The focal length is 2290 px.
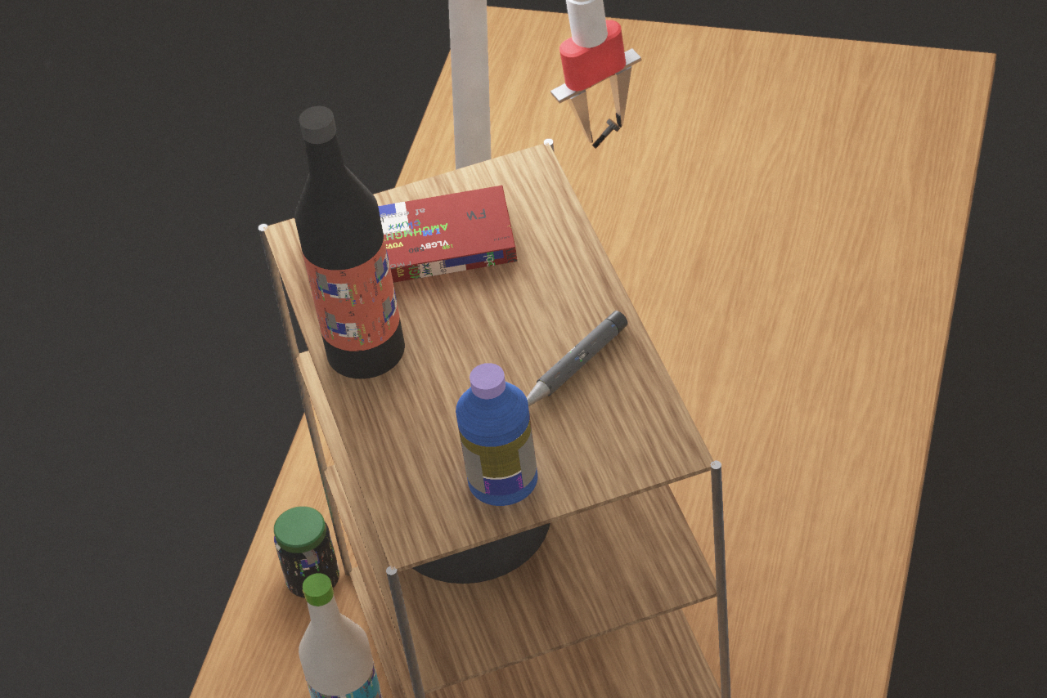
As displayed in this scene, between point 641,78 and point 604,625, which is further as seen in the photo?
point 641,78

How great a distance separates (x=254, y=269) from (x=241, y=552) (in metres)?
0.65

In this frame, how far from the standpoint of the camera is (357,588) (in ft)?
8.98

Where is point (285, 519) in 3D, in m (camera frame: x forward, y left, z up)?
(2.689, 0.279, -0.200)

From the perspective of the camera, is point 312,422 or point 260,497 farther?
point 260,497

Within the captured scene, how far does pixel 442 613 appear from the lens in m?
2.22

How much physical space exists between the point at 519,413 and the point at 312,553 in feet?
2.47

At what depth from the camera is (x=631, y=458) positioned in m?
2.08

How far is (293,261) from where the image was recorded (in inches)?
89.94

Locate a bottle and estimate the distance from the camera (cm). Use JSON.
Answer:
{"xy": [334, 648], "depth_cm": 242.4}

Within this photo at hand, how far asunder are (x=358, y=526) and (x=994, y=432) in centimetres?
179.3

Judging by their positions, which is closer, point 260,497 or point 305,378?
point 305,378

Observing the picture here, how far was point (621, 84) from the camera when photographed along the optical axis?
2.85 metres

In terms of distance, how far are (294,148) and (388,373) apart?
7.644 feet

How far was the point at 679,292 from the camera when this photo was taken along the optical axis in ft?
9.90

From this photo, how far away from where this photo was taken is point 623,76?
111.63 inches

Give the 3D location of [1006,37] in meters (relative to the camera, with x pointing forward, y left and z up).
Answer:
(4.473, -0.944, 0.610)

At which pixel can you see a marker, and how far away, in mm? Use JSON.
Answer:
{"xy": [577, 356], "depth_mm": 2143}

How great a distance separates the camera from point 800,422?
2.85 m
